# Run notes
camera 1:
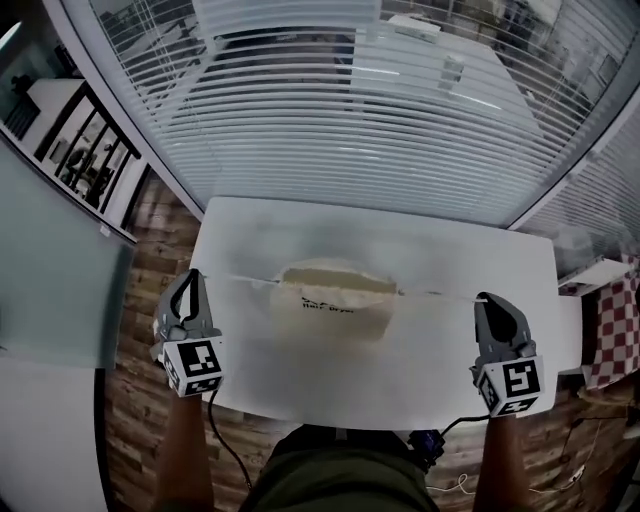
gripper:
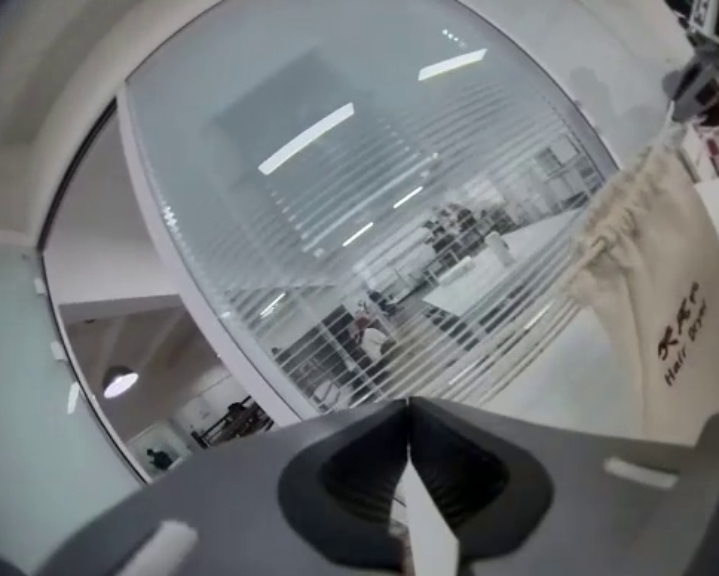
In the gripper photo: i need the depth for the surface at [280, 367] 0.433 m from the camera.
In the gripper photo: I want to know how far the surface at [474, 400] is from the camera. Depth: 0.404 m.
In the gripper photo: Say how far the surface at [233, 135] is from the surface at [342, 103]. Approximately 0.230 m.
